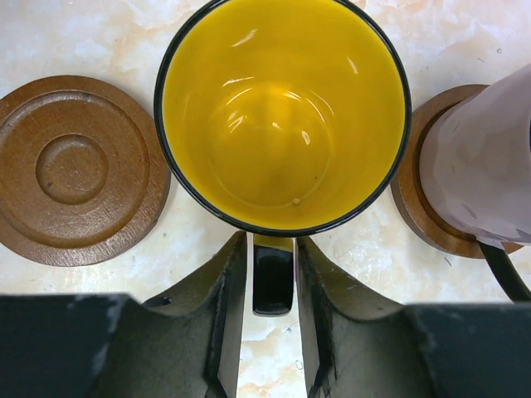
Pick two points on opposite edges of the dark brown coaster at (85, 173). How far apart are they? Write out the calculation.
Real size ~ 10.7 cm
Opposite edges: (85, 77), (85, 264)
Apparent size = 264 - 77 = 187 px
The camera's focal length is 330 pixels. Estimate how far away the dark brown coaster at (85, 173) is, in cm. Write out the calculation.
Depth = focal length * real size / apparent size = 330 * 10.7 / 187 = 18.9 cm
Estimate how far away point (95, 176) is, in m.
0.189
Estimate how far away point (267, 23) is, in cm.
12.4
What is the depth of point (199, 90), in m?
0.136
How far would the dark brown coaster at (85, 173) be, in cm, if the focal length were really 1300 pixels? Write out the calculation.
Depth = focal length * real size / apparent size = 1300 * 10.7 / 187 = 74.4 cm
